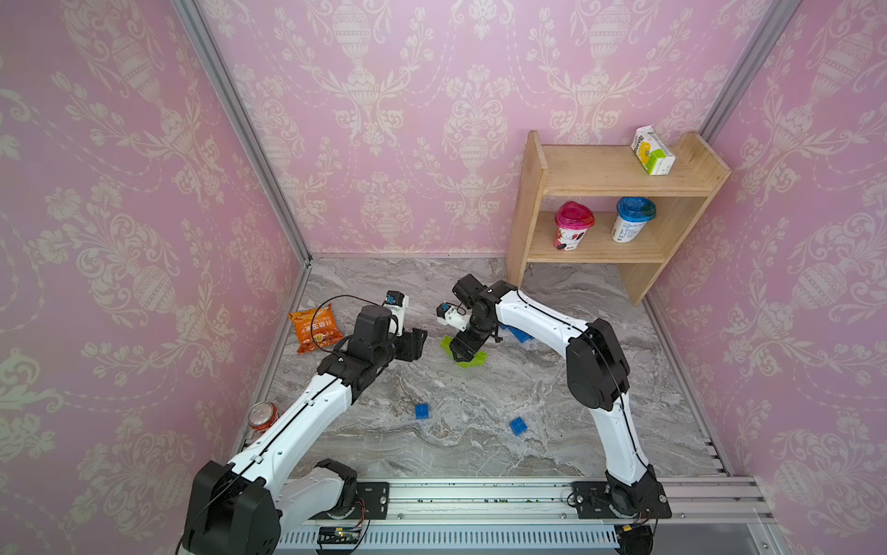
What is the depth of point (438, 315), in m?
0.882
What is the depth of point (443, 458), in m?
0.814
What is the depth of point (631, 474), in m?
0.630
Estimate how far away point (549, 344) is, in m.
0.616
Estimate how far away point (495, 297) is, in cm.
69.4
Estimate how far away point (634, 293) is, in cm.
108.3
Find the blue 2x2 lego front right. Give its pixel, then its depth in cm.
(518, 426), 83.9 cm
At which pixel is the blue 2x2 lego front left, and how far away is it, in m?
(422, 410), 0.868 m
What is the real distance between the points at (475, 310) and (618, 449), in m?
0.367
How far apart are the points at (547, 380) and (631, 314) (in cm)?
37.5
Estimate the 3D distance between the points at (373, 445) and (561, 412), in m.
0.478
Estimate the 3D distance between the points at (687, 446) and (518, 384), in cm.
42.0
